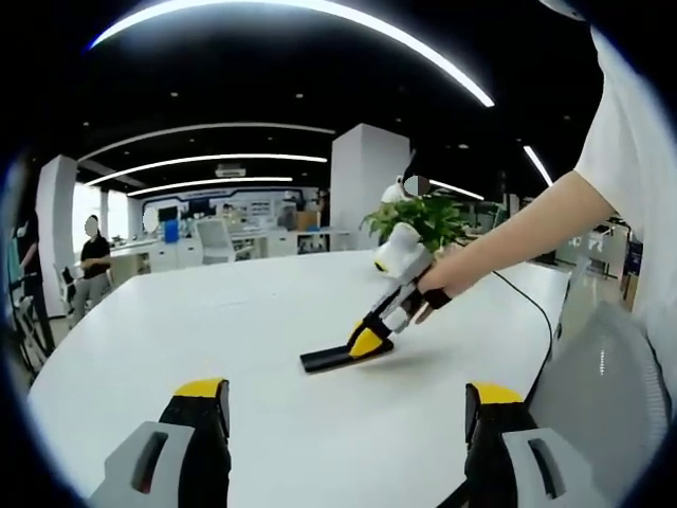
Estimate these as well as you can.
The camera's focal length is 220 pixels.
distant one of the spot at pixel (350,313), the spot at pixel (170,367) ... The spot at pixel (350,313).
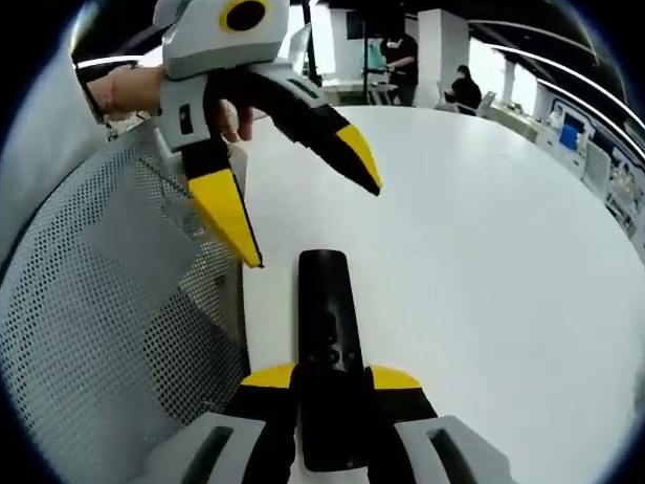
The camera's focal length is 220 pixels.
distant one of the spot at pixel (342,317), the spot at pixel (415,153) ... The spot at pixel (415,153).
